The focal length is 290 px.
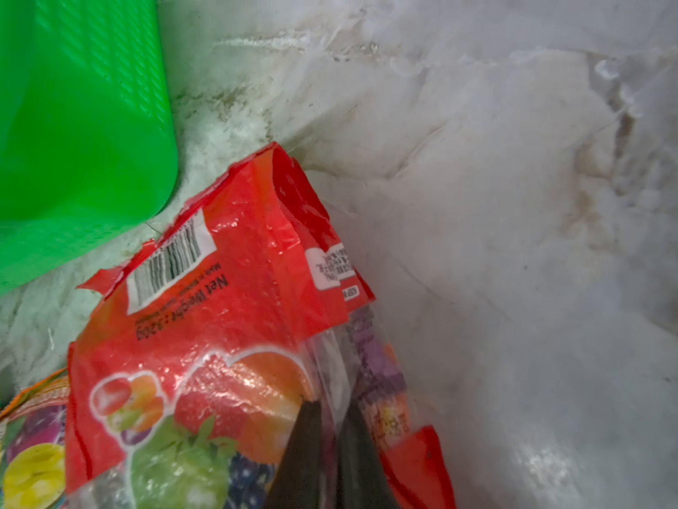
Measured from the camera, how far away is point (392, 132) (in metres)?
0.14

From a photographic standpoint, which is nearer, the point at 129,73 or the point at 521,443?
the point at 521,443

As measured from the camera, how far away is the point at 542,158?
11.4 cm

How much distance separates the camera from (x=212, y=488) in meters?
0.09

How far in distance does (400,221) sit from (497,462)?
9.5cm

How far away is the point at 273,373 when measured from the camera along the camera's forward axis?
0.09 meters

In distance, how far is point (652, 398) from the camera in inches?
3.82

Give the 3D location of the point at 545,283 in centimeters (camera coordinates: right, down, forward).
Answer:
(7.8, 1.0, 11.0)

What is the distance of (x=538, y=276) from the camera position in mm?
111

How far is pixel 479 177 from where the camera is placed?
0.12m

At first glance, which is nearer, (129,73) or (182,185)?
(129,73)

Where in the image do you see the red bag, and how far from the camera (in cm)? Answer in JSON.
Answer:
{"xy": [218, 308], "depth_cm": 9.6}

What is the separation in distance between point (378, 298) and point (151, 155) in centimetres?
13.7

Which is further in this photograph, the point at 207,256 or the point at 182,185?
the point at 182,185

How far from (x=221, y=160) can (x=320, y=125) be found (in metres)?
0.06

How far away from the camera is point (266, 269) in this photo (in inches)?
3.63

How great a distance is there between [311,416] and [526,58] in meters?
0.15

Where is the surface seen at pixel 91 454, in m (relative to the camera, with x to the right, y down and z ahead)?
(-0.091, 0.069, 0.102)
